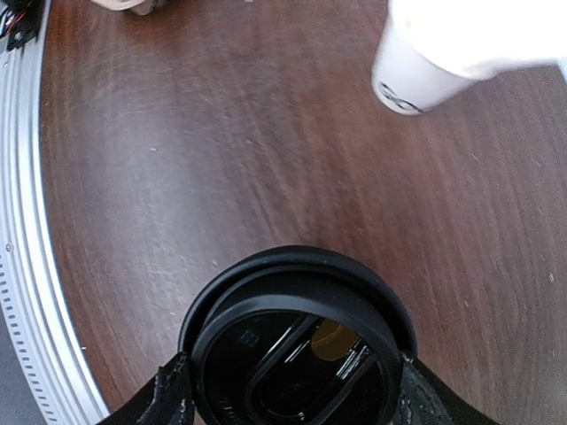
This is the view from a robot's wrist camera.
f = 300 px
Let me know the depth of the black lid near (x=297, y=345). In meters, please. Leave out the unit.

0.090

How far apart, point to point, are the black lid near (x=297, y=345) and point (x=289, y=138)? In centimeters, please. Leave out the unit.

20.7

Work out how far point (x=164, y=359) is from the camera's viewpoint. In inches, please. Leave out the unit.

9.9

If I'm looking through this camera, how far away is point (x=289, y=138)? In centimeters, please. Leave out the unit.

26.7

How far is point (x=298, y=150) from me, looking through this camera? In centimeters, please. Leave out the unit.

26.6

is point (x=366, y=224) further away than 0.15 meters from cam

Yes

